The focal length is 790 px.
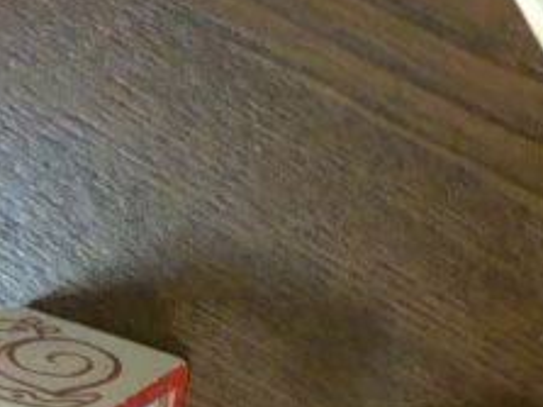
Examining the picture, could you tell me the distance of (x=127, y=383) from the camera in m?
0.117

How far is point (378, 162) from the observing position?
0.380 ft

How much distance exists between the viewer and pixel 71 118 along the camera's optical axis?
0.436 ft

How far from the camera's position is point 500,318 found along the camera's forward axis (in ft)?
0.365

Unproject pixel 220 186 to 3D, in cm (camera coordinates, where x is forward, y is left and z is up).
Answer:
(12.5, 0.7, 0.2)

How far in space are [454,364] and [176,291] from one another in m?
0.045

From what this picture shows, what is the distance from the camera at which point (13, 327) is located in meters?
0.129

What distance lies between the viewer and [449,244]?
0.371 feet

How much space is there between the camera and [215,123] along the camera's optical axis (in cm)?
12.4

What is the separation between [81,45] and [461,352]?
74 millimetres

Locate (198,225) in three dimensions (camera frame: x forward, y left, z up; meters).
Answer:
(0.127, 0.010, -0.004)

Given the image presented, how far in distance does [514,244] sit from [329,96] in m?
0.034

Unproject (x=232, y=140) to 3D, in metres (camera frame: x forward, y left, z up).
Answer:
(0.124, 0.005, 0.009)

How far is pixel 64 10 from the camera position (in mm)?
131

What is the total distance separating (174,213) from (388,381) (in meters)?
0.042

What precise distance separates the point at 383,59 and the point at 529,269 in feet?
0.120

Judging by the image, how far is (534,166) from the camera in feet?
0.352

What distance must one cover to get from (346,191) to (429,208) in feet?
0.041
